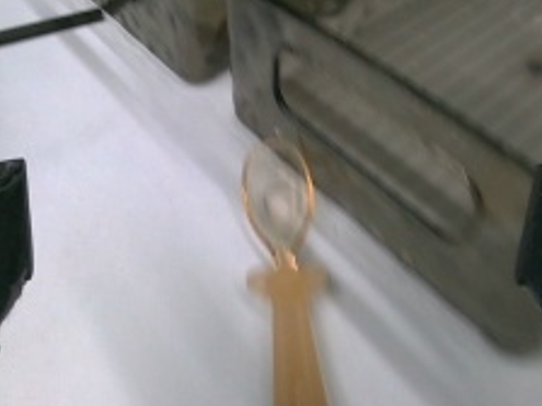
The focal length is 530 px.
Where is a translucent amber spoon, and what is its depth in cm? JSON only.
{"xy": [279, 196], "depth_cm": 21.2}
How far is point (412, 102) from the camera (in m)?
0.141
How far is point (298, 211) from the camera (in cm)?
20.6
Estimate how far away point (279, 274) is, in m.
0.182
